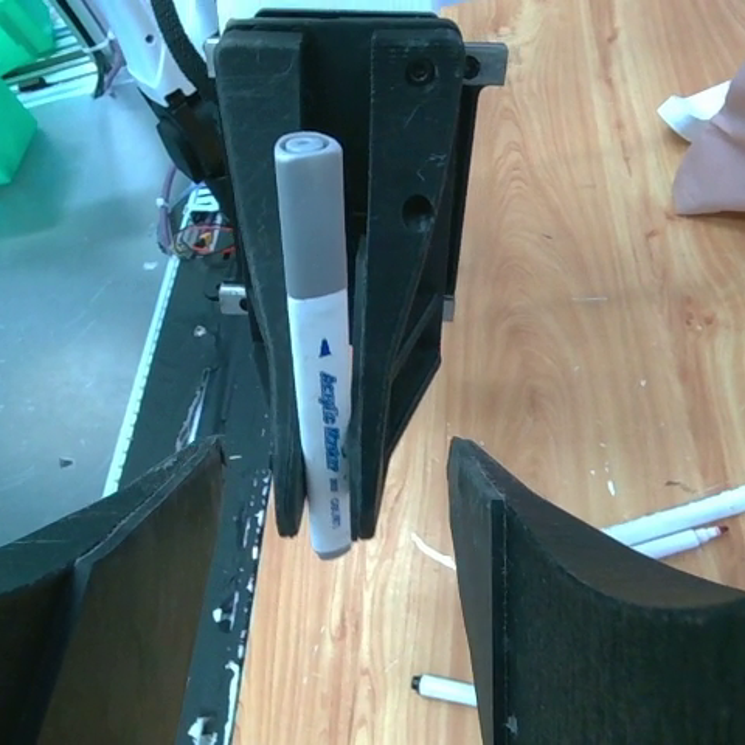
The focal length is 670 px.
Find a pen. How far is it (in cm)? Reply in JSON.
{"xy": [309, 154], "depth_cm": 11.6}
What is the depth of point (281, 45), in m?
0.16
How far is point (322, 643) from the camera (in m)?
0.38
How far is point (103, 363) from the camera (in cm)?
54.3
